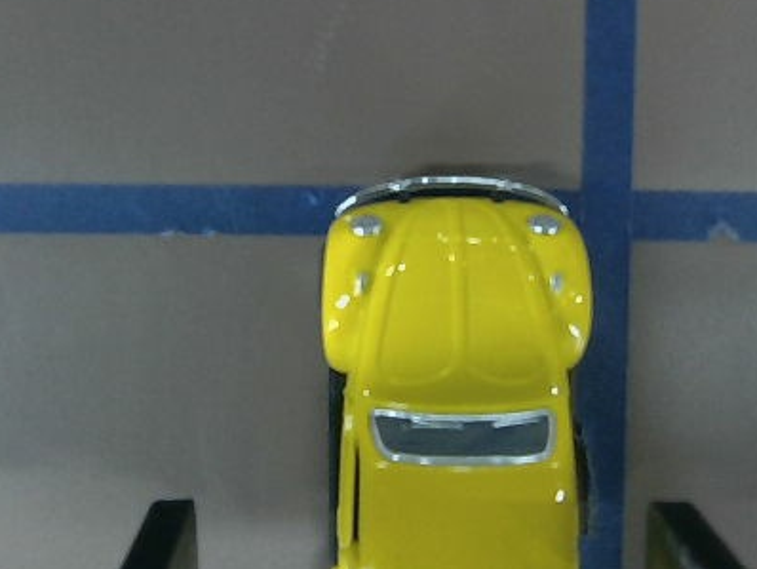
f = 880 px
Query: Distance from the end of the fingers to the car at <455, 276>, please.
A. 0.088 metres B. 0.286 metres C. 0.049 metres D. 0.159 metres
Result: C. 0.049 metres
